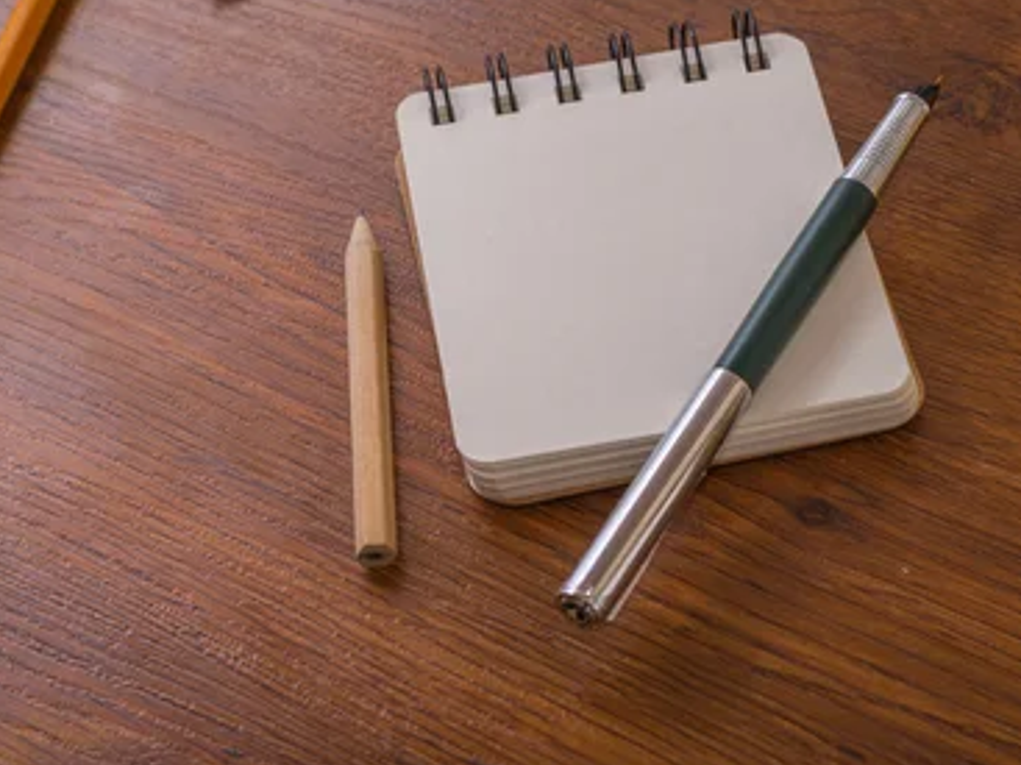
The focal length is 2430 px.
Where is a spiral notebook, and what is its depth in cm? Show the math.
Position in the image: (632, 260)
Edges: (410, 210), (894, 315)
Size in pixels = sqrt((894 - 410)**2 + (315 - 210)**2) = 495 px
True size ~ 9.5 cm
Distance from the camera = focal length * true size / size in pixels = 2430 * 9.5 / 495 = 46.6 cm
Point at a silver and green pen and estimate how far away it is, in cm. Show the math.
Position in the image: (741, 371)
Edges: (580, 621), (936, 82)
Size in pixels = sqrt((936 - 580)**2 + (621 - 82)**2) = 646 px
True size ~ 11.7 cm
Distance from the camera = focal length * true size / size in pixels = 2430 * 11.7 / 646 = 44.0 cm
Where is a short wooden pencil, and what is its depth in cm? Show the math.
Position in the image: (371, 404)
Edges: (360, 215), (376, 568)
Size in pixels = sqrt((376 - 360)**2 + (568 - 215)**2) = 353 px
True size ~ 6.7 cm
Distance from the camera = focal length * true size / size in pixels = 2430 * 6.7 / 353 = 46.1 cm
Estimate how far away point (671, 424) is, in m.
0.443
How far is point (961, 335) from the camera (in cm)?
46.7
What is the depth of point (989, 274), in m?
0.475
